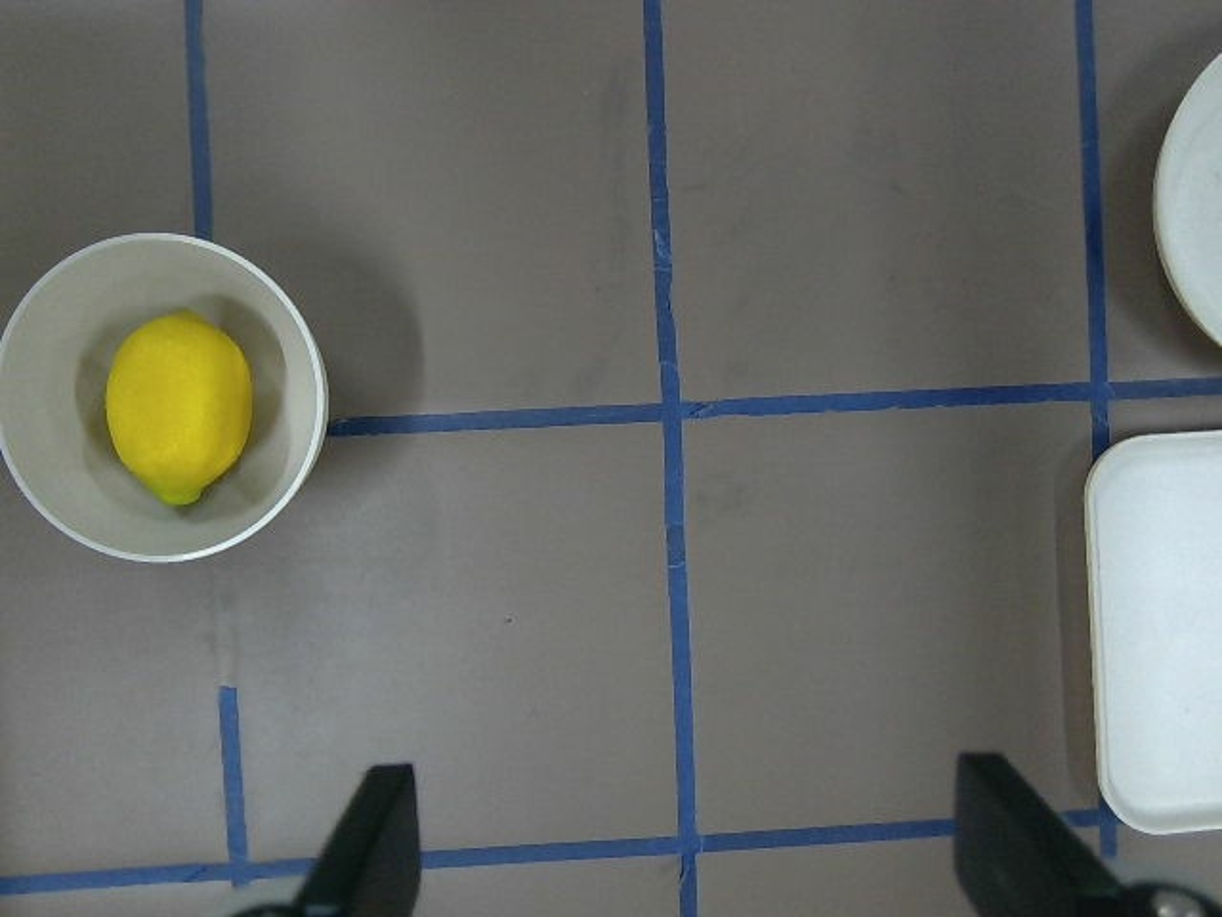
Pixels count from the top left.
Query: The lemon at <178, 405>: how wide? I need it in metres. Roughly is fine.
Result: 0.08 metres
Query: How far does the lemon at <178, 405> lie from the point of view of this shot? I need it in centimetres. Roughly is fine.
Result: 42 centimetres
